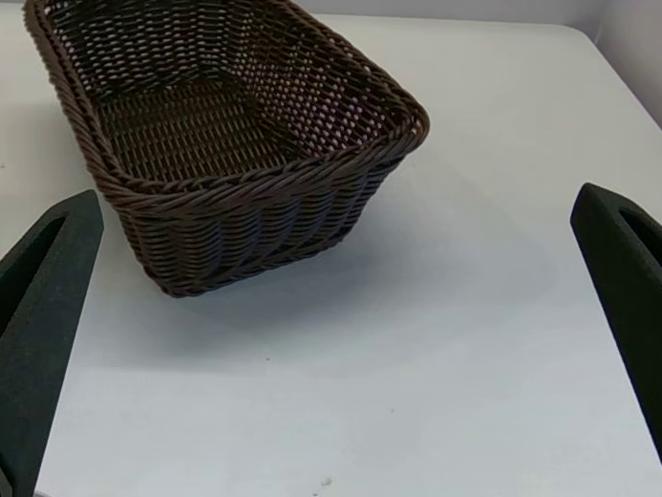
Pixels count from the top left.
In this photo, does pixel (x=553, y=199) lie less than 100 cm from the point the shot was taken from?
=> Yes.
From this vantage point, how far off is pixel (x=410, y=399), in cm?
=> It's about 40 cm away.
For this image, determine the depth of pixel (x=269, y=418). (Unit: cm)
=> Close to 38 cm.
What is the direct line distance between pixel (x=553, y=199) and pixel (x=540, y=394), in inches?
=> Just about 9 in.
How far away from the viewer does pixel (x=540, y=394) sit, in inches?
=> About 17 in from the camera.
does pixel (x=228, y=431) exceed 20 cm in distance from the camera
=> Yes.
